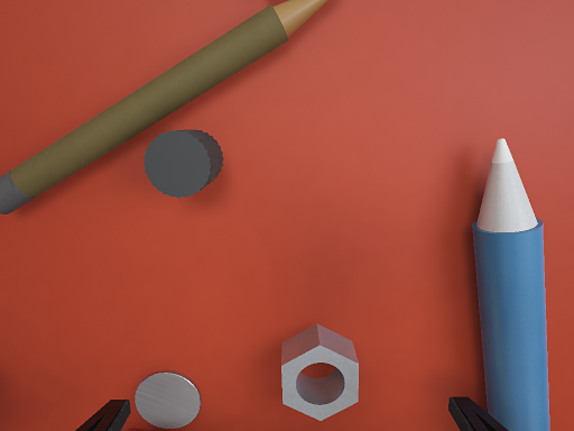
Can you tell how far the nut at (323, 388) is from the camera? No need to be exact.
~132 mm
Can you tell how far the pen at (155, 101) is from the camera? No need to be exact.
~105 mm
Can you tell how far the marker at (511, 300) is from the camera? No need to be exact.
~111 mm
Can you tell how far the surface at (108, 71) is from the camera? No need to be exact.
~112 mm
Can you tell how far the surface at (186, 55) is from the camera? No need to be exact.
~111 mm
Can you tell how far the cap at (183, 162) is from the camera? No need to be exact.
~99 mm
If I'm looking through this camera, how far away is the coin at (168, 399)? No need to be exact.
~138 mm
